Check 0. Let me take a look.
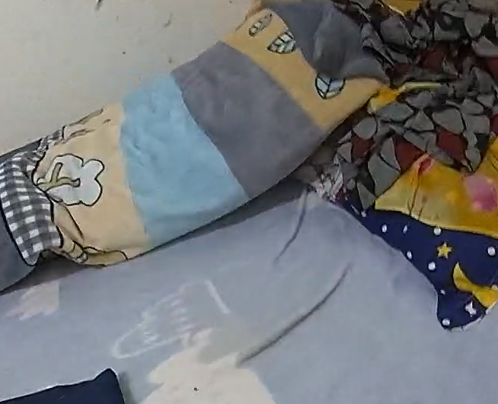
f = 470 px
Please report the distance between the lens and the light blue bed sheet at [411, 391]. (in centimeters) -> about 33.8 centimeters
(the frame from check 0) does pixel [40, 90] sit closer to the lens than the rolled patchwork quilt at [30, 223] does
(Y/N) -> N
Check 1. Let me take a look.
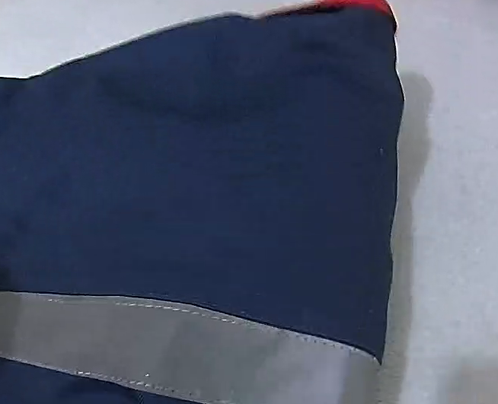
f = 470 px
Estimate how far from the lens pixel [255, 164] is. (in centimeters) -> about 15.7 centimeters
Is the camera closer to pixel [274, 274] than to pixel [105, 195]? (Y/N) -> Y
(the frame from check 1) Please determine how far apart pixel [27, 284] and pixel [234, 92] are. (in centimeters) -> about 10.3 centimeters
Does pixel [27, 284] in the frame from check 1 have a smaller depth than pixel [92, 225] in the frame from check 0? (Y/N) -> Y
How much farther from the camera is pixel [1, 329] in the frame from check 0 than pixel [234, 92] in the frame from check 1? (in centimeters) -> 34.6 centimeters
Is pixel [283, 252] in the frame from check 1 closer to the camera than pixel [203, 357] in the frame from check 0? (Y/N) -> Y
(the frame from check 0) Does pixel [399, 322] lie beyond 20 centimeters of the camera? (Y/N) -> Y
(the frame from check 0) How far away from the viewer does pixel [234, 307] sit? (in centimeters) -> about 47.4 centimeters
